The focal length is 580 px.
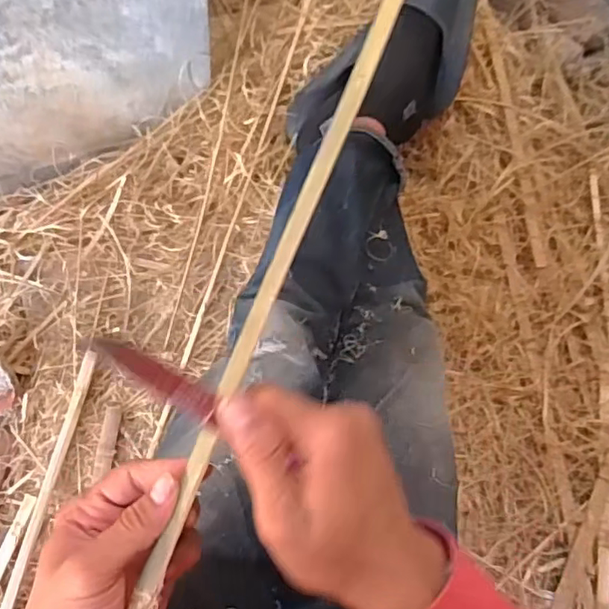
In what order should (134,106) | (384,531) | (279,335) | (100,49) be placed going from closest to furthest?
(384,531), (279,335), (100,49), (134,106)

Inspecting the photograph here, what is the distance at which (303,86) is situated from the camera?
3.278 ft

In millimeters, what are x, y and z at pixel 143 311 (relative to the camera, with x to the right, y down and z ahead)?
(-254, 19, 880)

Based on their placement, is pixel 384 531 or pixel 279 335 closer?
pixel 384 531

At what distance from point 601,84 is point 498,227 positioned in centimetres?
34.5

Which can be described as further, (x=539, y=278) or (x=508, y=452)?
(x=539, y=278)

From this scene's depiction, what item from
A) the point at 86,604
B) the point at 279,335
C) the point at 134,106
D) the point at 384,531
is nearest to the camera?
the point at 86,604

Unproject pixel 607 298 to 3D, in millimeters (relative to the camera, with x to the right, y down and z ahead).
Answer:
(423, 12, 934)

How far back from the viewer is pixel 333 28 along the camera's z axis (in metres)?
1.007

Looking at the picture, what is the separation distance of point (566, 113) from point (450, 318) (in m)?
0.414

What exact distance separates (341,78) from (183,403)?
0.820 meters

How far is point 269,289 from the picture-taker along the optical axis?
0.977 ft

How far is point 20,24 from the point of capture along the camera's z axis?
75.0 centimetres

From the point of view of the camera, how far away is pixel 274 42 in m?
0.986

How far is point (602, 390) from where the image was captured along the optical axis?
86.9cm

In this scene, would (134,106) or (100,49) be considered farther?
(134,106)

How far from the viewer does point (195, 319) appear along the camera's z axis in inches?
34.59

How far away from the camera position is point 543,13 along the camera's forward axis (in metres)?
1.120

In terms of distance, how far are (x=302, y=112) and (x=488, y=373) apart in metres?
0.488

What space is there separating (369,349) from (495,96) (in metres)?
0.556

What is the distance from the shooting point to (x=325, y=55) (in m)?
1.009

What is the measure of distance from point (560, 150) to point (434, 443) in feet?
2.087

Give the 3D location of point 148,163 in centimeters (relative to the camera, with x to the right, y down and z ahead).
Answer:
(-24.9, -20.4, 92.9)
